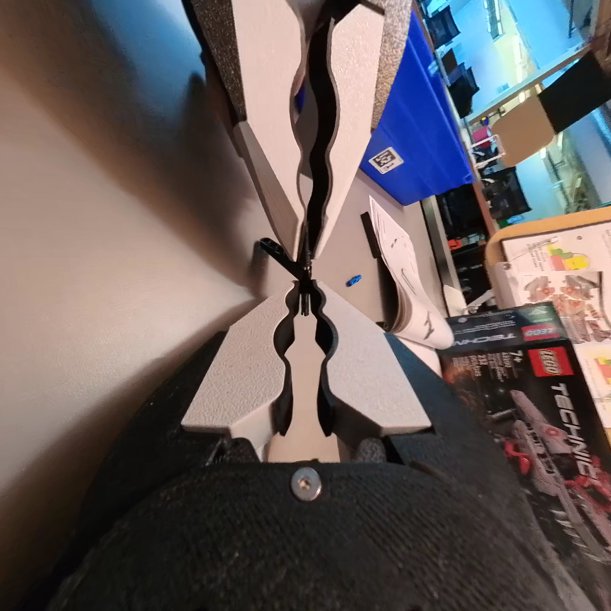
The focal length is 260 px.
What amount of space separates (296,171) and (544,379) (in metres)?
0.343

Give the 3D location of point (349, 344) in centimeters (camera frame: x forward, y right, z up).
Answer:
(8.9, 1.5, -1.3)

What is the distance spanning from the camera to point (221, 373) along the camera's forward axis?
78mm

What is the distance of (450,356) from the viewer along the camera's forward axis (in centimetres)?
34.5

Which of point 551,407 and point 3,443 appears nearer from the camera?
point 3,443

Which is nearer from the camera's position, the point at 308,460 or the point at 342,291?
the point at 308,460

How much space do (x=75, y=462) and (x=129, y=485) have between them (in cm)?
5.2

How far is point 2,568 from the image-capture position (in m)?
0.069

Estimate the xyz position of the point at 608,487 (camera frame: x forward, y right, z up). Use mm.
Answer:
(241, 285, -171)

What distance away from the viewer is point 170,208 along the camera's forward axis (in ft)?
0.428

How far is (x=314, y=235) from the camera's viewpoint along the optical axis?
13.5 centimetres

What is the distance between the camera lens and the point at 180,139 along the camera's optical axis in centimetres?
14.6

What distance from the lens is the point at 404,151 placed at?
1.016 feet

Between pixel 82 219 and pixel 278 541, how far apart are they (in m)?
0.127

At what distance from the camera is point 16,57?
100 millimetres

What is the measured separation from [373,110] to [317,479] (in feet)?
0.470

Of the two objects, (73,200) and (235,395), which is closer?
(235,395)
